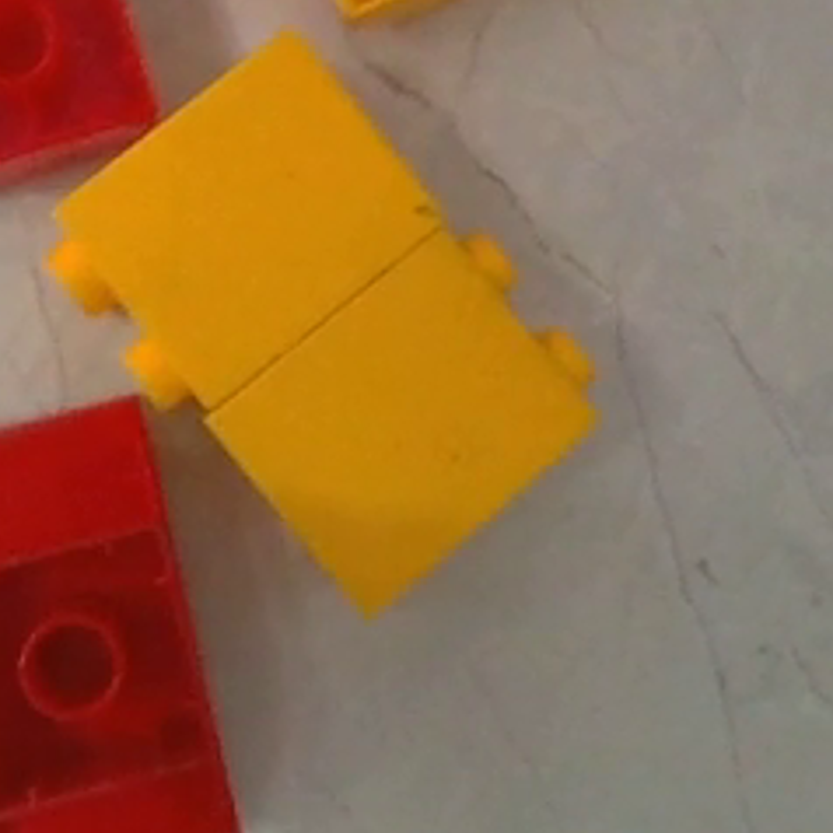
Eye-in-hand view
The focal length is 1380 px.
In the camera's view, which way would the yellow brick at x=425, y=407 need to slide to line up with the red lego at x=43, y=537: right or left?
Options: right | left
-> left
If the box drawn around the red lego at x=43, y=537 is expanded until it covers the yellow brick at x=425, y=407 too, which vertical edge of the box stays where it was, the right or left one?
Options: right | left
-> left
